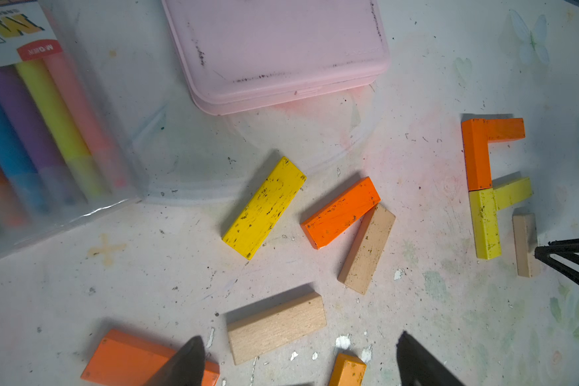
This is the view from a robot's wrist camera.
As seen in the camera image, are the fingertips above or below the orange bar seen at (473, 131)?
below

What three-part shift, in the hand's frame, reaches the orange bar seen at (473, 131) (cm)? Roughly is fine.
right: 23; up: 4; forward: 25

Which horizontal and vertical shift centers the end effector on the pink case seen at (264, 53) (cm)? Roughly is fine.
left: 3; up: 11

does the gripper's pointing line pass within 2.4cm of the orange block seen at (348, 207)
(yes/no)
no

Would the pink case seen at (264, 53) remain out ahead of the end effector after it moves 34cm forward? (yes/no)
no

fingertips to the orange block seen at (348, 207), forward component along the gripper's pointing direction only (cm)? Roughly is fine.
14

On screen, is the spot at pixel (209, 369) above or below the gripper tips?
below

